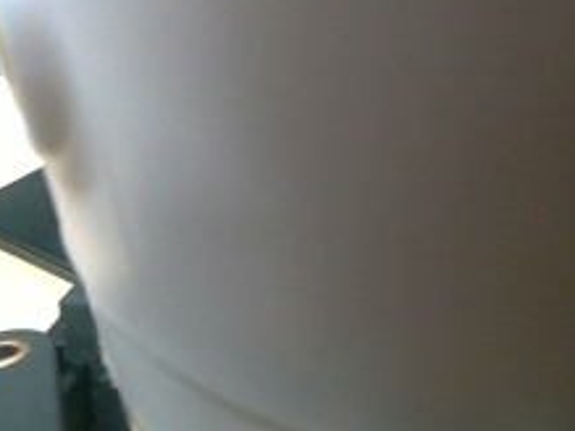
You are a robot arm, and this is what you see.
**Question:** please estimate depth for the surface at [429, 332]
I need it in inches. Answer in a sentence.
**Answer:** The range from the camera to the surface at [429, 332] is 2 inches.

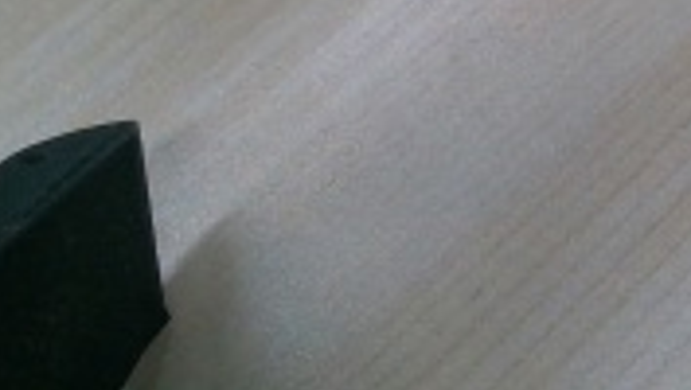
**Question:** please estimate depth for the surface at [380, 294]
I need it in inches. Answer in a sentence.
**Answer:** The range from the camera to the surface at [380, 294] is 6 inches.

